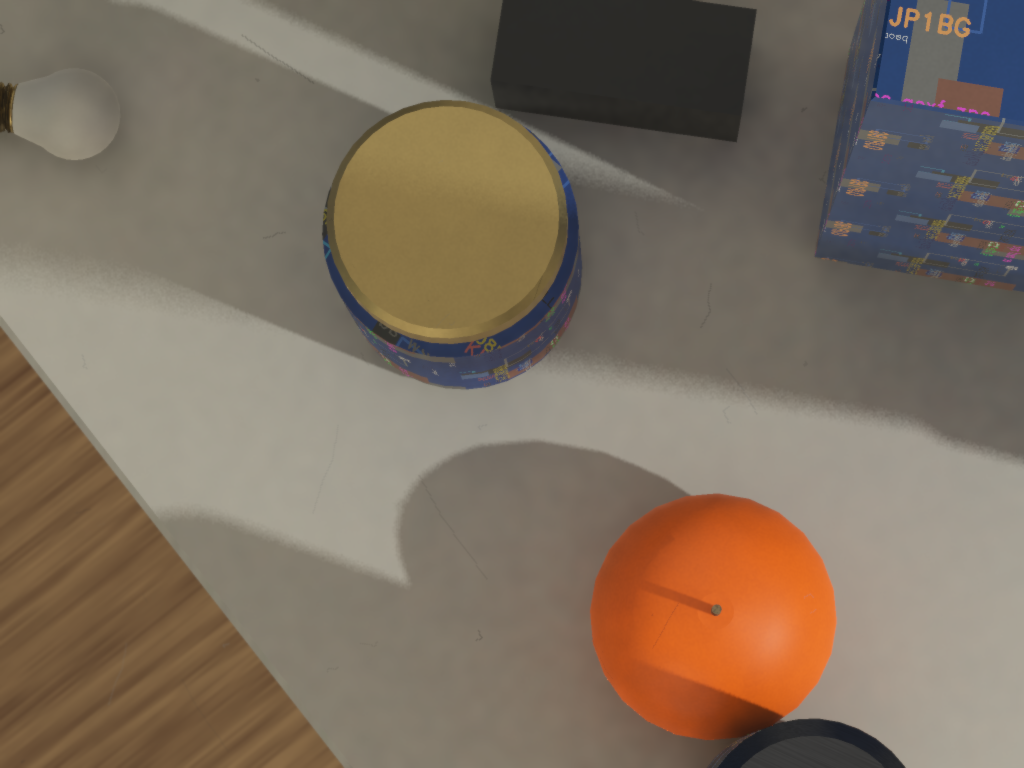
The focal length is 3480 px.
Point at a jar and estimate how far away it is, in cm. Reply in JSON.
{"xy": [454, 243], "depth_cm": 85.5}
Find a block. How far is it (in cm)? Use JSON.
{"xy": [626, 63], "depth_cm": 91.8}
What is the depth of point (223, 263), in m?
0.954
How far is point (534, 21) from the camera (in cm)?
92.0
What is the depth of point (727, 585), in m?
0.881
